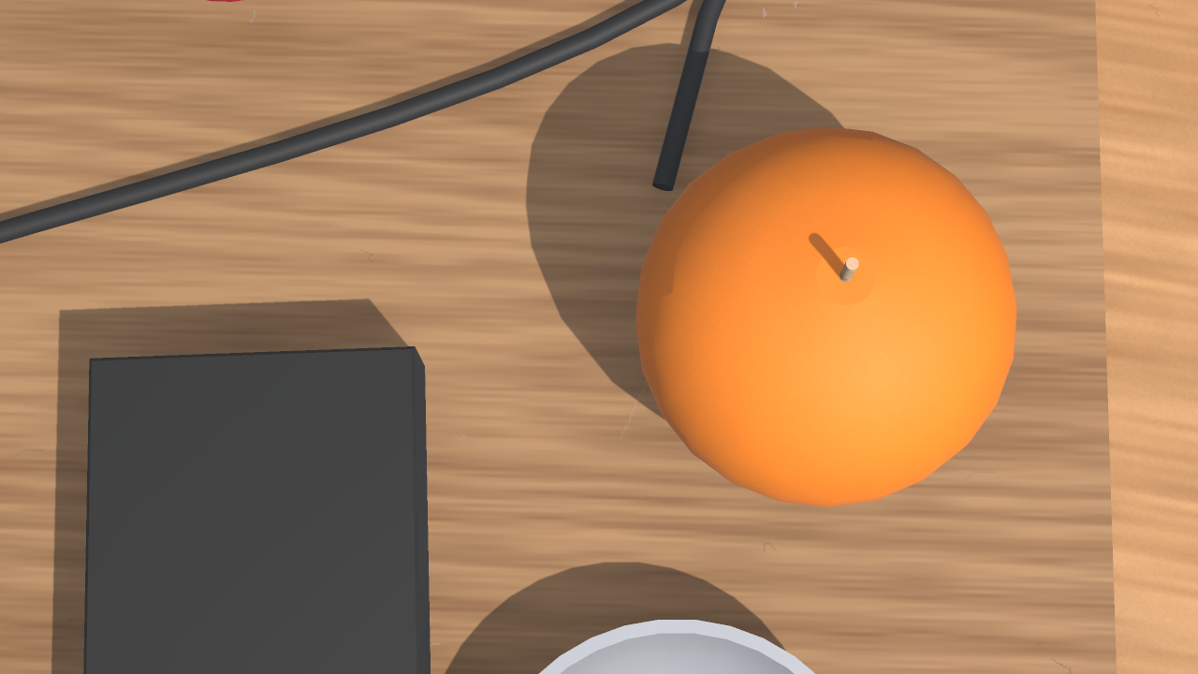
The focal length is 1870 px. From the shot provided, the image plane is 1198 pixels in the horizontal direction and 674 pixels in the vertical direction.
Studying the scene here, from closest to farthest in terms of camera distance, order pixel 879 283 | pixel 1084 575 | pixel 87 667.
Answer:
pixel 879 283
pixel 87 667
pixel 1084 575

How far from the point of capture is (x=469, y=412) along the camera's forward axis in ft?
1.453

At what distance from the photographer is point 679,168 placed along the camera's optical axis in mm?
455

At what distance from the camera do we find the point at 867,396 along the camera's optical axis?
0.372 metres

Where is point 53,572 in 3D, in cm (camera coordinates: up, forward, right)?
(-5.5, 43.6, -12.7)

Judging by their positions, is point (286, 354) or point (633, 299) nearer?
point (286, 354)

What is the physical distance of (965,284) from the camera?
0.377m

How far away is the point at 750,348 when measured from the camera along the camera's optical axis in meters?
0.374

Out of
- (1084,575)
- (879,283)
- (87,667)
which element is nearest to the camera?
(879,283)

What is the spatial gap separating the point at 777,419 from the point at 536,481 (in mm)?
83

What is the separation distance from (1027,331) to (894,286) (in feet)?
0.285

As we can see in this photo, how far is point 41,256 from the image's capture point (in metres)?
0.451

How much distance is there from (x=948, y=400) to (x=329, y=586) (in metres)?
0.140

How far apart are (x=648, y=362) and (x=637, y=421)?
0.046 m

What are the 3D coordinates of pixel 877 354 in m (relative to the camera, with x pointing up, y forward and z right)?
(-0.003, 0.370, 0.055)

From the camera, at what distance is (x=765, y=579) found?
0.435 metres

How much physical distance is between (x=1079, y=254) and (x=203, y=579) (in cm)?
21.9

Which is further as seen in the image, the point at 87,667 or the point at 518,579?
the point at 518,579

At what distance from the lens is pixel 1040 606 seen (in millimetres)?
433

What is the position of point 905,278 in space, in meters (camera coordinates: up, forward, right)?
(0.012, 0.372, 0.061)

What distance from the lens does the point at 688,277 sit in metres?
0.383

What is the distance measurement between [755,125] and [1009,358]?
97 mm
